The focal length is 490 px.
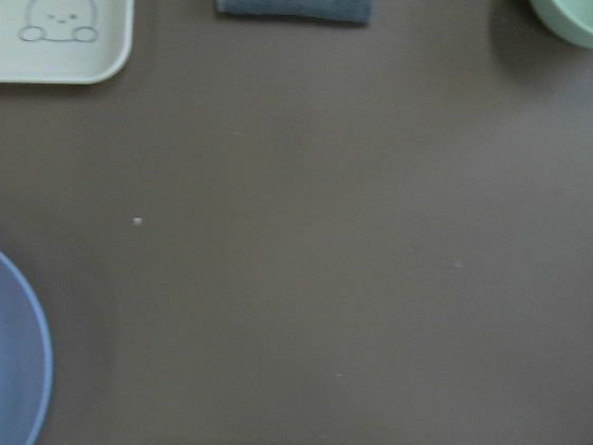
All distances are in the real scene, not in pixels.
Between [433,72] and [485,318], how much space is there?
196mm

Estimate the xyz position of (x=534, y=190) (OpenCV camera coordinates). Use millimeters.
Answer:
(186, -25, 381)

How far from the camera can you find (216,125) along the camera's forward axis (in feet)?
1.247

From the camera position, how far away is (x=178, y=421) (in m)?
0.371

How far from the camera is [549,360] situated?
37.6 cm

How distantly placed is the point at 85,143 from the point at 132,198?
57mm

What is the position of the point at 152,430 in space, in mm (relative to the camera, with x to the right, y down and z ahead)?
(-108, 157, 370)

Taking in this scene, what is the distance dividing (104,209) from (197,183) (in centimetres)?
7.4

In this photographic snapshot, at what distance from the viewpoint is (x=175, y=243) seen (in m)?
0.376

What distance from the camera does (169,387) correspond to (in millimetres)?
371

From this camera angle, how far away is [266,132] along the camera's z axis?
381 millimetres

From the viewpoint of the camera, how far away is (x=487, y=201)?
380mm

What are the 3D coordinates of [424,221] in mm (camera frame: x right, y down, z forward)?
(99, -1, 379)

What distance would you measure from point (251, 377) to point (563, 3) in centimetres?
38.0

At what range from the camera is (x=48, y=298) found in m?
0.373

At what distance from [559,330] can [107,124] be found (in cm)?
38.5

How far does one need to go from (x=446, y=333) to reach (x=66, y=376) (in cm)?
29.1

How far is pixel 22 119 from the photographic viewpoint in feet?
1.241
